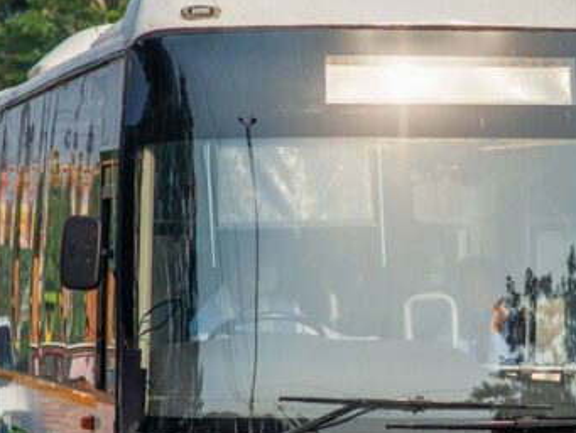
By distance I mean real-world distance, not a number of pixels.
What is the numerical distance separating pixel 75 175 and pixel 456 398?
291 cm

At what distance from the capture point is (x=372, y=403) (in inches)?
375

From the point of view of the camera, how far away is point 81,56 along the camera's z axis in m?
11.8

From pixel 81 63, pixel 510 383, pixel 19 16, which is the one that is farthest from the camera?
pixel 19 16

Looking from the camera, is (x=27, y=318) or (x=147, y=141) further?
(x=27, y=318)

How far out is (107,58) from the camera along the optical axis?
10.8m

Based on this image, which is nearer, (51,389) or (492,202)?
(492,202)

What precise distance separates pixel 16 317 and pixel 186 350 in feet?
14.7

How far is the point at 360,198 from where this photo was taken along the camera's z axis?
32.2 feet

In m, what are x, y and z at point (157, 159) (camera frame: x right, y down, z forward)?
(-0.51, -0.22, 9.90)

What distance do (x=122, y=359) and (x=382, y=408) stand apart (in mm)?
1040

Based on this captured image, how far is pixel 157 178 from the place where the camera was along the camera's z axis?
9.89 meters

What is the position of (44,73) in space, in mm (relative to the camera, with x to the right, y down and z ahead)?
(-1293, -759, 13598)

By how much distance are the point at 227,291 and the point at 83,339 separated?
4.87 feet

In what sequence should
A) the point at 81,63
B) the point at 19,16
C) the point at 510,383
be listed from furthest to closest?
the point at 19,16 → the point at 81,63 → the point at 510,383

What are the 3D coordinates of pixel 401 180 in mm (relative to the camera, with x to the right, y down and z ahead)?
(442, -142, 9877)

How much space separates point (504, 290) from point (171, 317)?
1.29 metres

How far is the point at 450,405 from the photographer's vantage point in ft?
31.3

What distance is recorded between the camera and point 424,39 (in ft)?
32.9

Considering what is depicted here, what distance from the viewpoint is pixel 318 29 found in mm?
10035

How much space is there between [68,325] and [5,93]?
3996 mm

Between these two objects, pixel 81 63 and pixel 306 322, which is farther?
pixel 81 63

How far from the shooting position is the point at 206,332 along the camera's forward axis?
9679 millimetres
